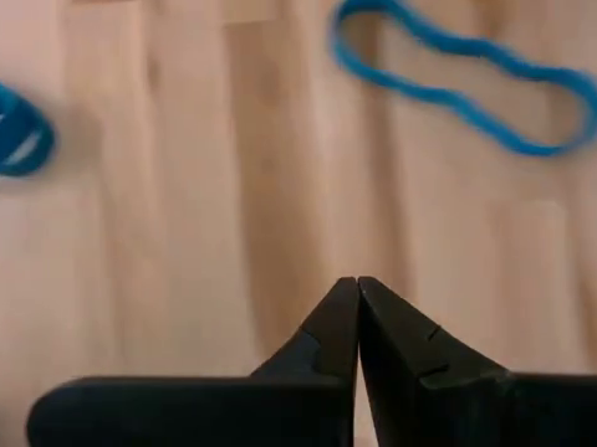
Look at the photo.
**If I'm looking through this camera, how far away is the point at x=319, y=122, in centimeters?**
Around 22.1 cm

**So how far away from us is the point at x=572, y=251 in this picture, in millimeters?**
Around 212 mm

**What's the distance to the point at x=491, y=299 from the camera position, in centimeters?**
Around 21.1 cm

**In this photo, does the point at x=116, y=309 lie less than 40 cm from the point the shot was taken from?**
Yes

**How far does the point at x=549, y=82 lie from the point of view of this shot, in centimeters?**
Around 21.9 cm

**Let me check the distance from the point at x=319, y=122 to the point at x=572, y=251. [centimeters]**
Around 15.7 cm

